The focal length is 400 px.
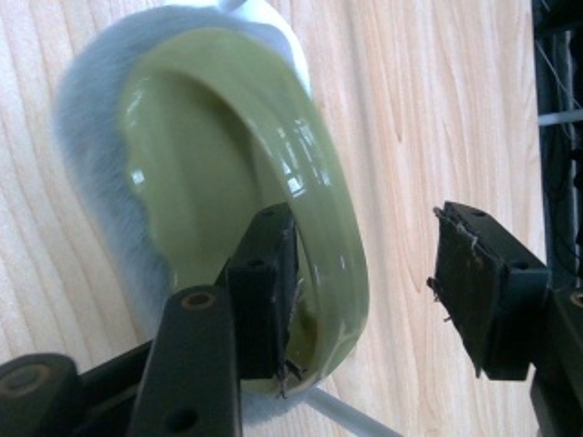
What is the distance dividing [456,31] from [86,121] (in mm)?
242

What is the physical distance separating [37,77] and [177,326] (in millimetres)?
119

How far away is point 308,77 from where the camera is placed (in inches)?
7.86

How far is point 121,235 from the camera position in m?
0.152

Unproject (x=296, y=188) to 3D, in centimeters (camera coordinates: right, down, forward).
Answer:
(0.1, -0.7, 9.2)

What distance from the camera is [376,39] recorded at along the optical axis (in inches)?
8.79

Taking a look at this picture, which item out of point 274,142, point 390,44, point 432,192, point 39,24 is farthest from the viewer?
point 432,192

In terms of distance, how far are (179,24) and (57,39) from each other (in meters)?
0.041

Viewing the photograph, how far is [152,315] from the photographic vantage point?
161mm

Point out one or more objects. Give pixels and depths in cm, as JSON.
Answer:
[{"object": "glossy olive-green bowl", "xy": [208, 172], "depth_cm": 14.4}]

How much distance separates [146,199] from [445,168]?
0.200 metres

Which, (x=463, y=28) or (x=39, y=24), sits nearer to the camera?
(x=39, y=24)

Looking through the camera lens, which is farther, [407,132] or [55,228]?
[407,132]

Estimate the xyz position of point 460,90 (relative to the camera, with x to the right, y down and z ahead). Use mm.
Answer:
(119, -91, 270)

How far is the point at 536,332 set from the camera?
71 millimetres

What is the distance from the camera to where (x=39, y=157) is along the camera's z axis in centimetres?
14.2

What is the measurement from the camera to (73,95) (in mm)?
141

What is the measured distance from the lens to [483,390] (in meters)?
0.314
